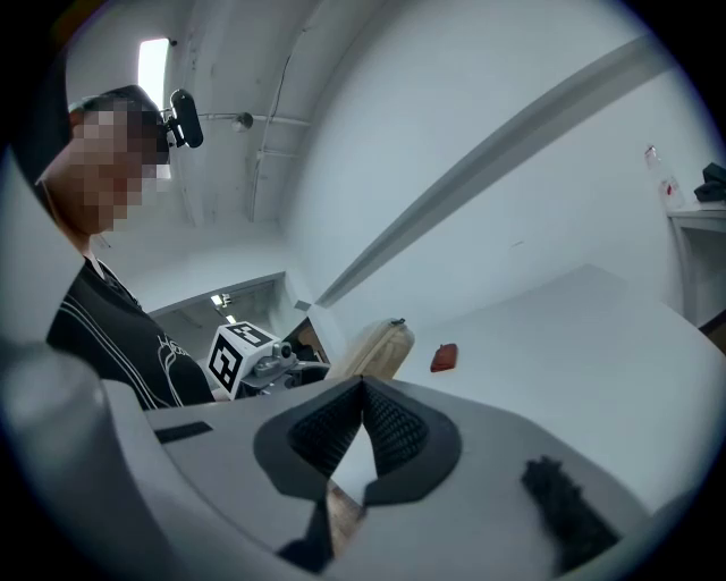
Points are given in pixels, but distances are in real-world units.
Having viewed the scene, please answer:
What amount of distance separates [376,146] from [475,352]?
1.227 meters

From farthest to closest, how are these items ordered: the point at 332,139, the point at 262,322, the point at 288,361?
1. the point at 262,322
2. the point at 332,139
3. the point at 288,361

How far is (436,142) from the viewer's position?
66.4cm

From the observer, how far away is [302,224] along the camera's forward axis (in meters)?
1.873

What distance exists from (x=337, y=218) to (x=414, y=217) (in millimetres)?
673

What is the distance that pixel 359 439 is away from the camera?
1.159 feet

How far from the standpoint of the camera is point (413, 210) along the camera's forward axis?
0.955 m

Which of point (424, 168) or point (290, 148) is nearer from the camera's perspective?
point (424, 168)

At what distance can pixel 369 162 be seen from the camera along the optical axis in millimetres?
988

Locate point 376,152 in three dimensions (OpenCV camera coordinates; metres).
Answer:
(0.076, -0.866, 0.923)

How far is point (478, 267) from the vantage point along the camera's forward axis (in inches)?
33.98

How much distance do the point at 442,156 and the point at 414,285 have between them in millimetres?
830

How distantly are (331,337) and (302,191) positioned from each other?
5.989ft

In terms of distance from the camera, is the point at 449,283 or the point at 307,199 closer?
the point at 449,283

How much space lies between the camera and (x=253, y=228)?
2206mm

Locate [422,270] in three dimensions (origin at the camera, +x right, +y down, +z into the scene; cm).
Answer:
(40.0, -12.3, 113.6)

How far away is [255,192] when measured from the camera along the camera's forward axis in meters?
1.795

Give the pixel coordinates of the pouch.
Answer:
(374,351)
